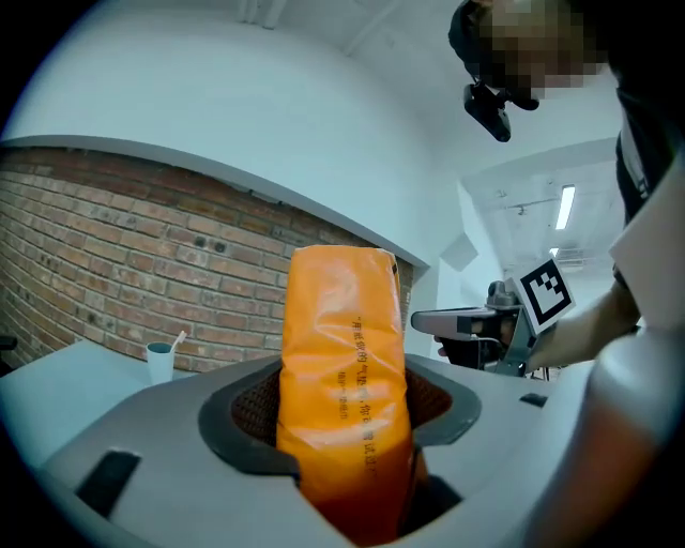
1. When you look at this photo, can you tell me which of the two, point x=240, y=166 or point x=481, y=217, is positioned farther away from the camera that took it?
point x=481, y=217
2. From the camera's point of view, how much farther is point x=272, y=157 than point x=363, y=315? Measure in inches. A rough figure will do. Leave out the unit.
13
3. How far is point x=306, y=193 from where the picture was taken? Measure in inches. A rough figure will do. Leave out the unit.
20
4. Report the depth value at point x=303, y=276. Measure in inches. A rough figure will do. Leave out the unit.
4
